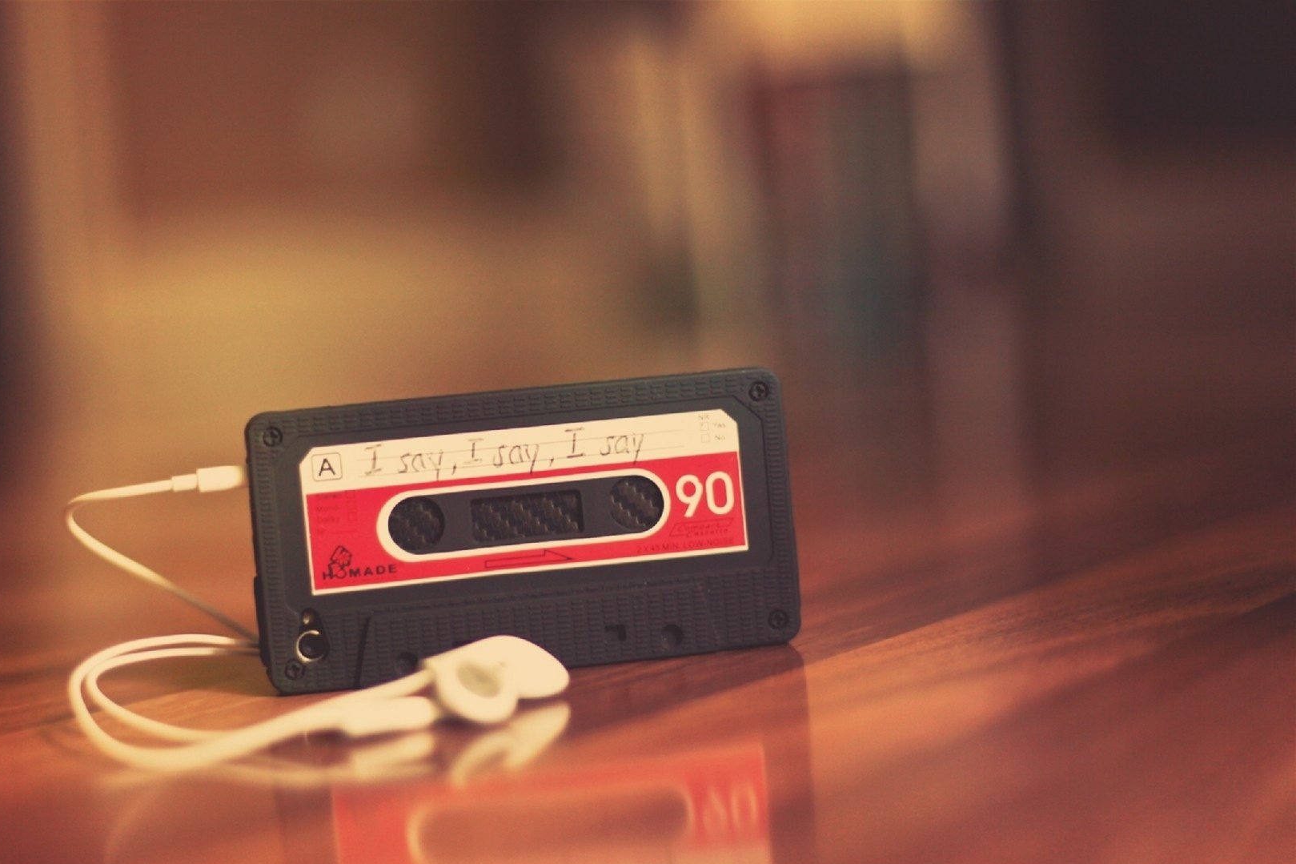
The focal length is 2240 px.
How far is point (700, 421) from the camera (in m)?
0.493
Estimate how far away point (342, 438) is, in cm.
48.5
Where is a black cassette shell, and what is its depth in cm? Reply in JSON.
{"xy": [527, 596], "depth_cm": 48.7}
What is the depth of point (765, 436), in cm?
49.2
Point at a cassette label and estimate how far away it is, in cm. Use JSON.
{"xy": [520, 499], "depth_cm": 49.1}
